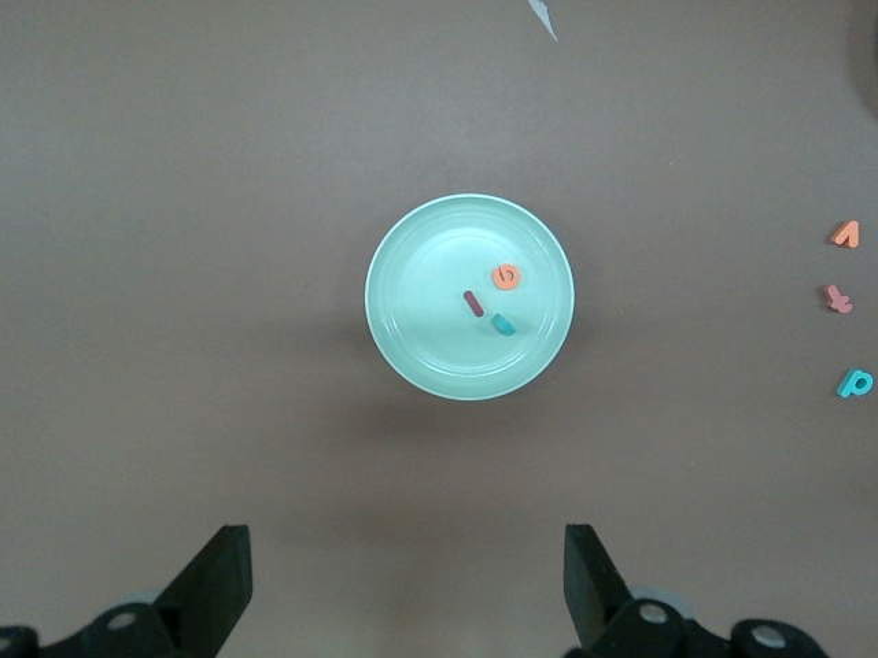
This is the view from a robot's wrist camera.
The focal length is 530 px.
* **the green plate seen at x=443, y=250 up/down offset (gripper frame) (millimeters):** up 113
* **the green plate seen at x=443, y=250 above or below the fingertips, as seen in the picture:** above
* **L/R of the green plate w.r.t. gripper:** right
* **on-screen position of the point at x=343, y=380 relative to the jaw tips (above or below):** above
